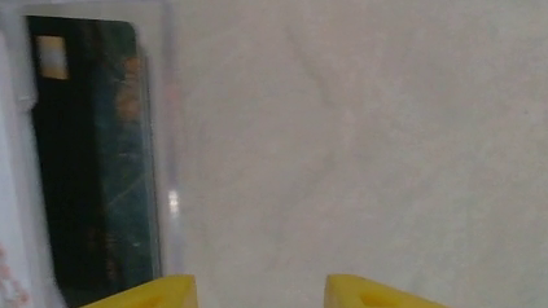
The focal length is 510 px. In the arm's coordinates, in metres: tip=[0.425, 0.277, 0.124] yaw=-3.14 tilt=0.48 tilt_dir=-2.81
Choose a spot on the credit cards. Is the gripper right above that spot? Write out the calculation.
Credit cards: at (84, 160)
Where the gripper would land: (129, 128)
Gap right in the picture: about -0.022 m
Gap up in the picture: about 0.011 m (measured in the arm's xy plane; from this camera angle, the point appears below the landing spot)
Picture right, in the arm's axes = (cos(yaw), sin(yaw)) = (cos(-3.14), sin(-3.14)) = (-1.000, -0.002)
Picture up, in the arm's axes = (-sin(yaw), cos(yaw)) = (0.002, -1.000)
Move = gap right * picture right + gap up * picture up = -0.022 * (-1.000, -0.002) + 0.011 * (0.002, -1.000) = (0.022, -0.011) m
Target = tip + move = (0.425, 0.277) + (0.022, -0.011) = (0.447, 0.266) m
Length of the move = sqrt(0.022^2 + (-0.011)^2) = 0.025 m
Lined up (within 0.02 m)? 0.025 >= 0.02, so no
